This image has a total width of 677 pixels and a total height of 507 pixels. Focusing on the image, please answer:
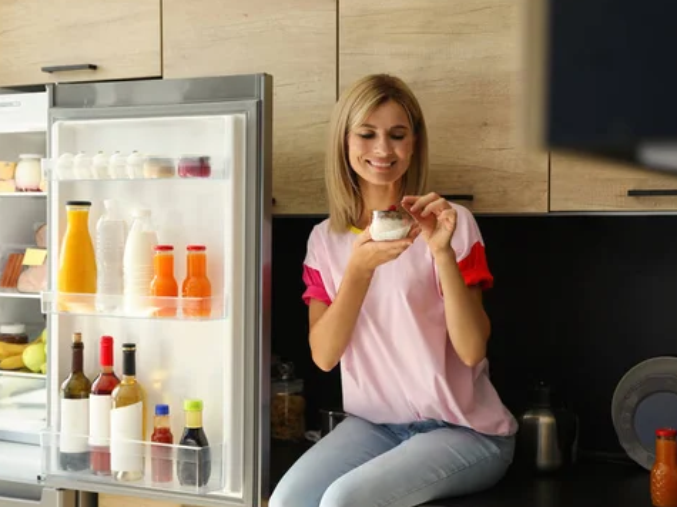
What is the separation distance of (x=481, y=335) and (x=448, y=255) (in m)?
0.21

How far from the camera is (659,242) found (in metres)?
2.20

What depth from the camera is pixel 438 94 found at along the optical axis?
7.00 feet

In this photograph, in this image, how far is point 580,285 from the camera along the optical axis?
7.52 feet

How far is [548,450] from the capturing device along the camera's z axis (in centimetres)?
209

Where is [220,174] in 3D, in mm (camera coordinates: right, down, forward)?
(-250, -167, 2032)

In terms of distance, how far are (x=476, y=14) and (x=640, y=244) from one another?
2.13ft

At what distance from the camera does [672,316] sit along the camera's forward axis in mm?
2191

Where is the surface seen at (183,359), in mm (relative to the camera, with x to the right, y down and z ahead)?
(-351, 240, 2167)

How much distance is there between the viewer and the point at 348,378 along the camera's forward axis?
6.91 ft

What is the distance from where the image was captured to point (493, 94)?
6.82 ft

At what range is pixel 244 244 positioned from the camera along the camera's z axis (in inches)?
79.8

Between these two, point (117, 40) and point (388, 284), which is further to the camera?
point (117, 40)

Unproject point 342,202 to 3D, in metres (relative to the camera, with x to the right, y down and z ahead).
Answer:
(0.01, -0.11, 2.08)

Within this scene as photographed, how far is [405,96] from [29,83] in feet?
3.71

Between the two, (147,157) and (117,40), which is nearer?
(147,157)

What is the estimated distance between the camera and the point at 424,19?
2.14 metres

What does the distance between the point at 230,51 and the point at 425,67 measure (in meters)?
0.51

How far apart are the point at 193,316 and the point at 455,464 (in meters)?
0.62

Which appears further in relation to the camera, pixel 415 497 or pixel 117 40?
pixel 117 40

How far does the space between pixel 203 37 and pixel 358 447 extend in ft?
3.52
